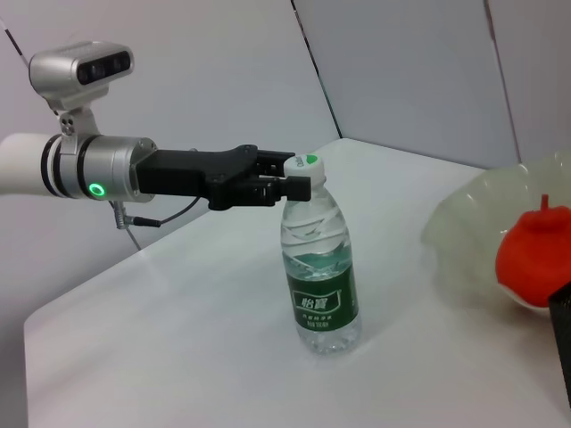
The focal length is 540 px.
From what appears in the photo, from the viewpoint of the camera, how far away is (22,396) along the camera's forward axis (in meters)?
0.85

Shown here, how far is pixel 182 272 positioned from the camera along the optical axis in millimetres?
743

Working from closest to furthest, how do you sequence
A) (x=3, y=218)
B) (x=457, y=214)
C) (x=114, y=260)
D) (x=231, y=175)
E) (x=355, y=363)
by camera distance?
(x=231, y=175)
(x=355, y=363)
(x=457, y=214)
(x=3, y=218)
(x=114, y=260)

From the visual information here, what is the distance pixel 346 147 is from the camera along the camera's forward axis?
3.013 feet

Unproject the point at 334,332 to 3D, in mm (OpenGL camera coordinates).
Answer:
(36, -100, -464)

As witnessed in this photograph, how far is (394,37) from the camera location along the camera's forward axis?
0.69 m

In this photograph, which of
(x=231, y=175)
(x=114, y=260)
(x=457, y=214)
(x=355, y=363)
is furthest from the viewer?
(x=114, y=260)

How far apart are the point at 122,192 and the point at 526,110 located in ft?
1.36

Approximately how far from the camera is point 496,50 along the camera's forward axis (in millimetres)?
560

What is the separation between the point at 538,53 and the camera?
519mm

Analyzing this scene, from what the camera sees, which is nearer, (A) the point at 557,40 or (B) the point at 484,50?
(A) the point at 557,40

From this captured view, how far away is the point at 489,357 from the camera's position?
425 millimetres

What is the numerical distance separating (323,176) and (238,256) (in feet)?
1.04

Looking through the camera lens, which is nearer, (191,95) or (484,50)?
(484,50)

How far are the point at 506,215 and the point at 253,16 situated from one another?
20.40 inches

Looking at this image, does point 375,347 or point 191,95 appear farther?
point 191,95

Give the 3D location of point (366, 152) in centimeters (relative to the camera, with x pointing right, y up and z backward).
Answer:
(12.0, 10.0, -86.8)

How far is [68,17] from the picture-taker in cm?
74.2

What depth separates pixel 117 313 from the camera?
711 mm

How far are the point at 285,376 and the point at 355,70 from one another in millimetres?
502

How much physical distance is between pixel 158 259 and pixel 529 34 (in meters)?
0.57

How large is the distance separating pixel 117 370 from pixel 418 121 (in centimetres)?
49.6

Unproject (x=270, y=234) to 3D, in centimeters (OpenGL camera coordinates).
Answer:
(-2.9, -2.6, -74.5)
